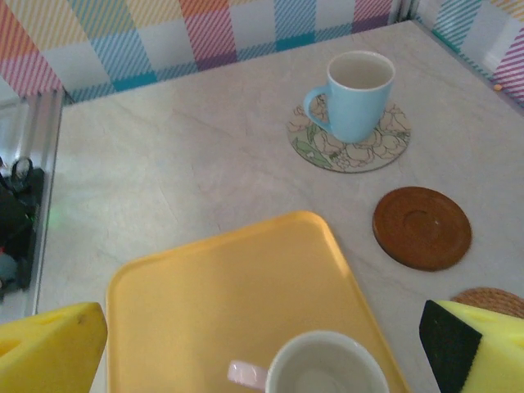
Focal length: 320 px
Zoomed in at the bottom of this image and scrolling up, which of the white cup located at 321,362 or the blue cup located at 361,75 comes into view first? the white cup
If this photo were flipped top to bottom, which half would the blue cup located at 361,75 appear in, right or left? right
